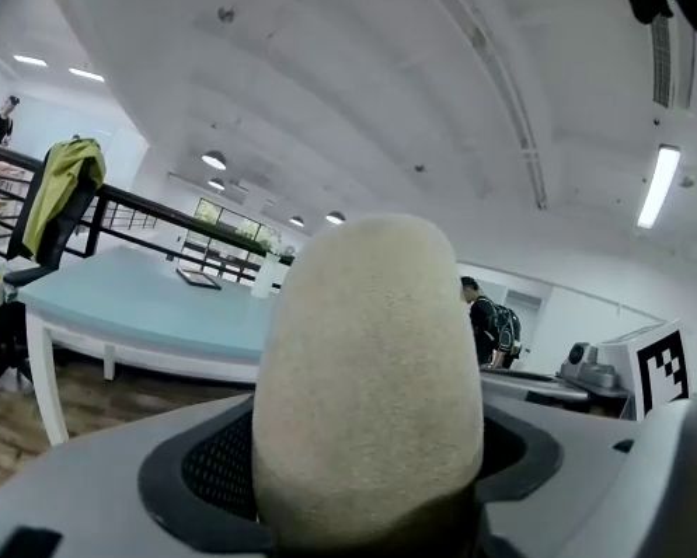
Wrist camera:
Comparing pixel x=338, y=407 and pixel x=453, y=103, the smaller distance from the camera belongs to pixel x=338, y=407.
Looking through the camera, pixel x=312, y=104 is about 3.15 m away.
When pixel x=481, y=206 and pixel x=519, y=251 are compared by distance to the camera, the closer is pixel x=519, y=251.
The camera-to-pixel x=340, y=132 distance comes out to 3.66 m.
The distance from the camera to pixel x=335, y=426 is 0.07 m.
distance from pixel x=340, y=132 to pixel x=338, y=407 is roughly 4.61 m
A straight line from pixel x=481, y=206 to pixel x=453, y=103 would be 2.07 m long.
